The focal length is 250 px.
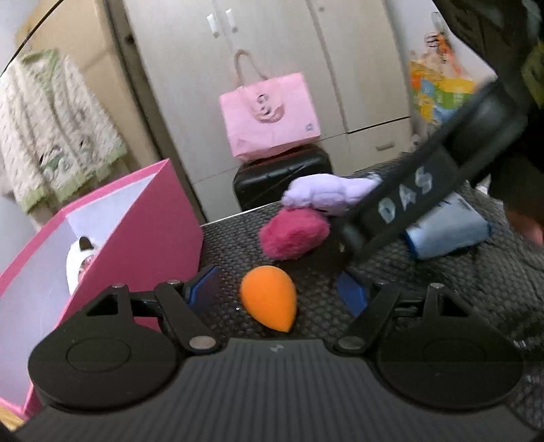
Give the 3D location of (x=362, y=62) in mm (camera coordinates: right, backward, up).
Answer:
(358, -873, 607)

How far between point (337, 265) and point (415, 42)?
101.1 centimetres

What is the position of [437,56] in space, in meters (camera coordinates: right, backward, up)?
(0.524, -0.581, 0.497)

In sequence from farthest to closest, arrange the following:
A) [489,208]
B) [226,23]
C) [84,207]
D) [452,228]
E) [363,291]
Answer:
[226,23] > [84,207] > [489,208] > [452,228] > [363,291]

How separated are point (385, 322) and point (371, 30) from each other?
1.138m

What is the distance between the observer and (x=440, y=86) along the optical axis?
0.572 m

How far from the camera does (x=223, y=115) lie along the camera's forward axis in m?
0.850

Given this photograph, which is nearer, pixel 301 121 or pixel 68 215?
pixel 68 215

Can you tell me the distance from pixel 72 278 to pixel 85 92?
0.974m

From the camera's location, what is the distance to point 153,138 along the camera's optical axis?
73.5 centimetres

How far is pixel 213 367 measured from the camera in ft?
0.167

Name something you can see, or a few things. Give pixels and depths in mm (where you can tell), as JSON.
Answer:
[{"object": "pink box", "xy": [136, 231], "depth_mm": 163}, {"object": "blue-and-white tissue pack", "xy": [448, 231], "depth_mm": 174}, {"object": "orange egg-shaped sponge", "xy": [268, 299], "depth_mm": 167}, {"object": "magenta fluffy puff", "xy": [294, 233], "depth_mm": 214}, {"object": "dark mesh table", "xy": [237, 245]}, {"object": "lilac plush toy", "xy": [328, 192], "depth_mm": 228}]

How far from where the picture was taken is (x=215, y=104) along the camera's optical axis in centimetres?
90.2

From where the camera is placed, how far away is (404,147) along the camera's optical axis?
106.8 cm

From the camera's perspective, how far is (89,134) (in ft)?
2.673

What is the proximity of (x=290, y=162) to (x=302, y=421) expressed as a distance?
2.744ft

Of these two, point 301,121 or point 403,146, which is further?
point 403,146

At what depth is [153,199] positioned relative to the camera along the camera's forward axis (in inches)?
8.12
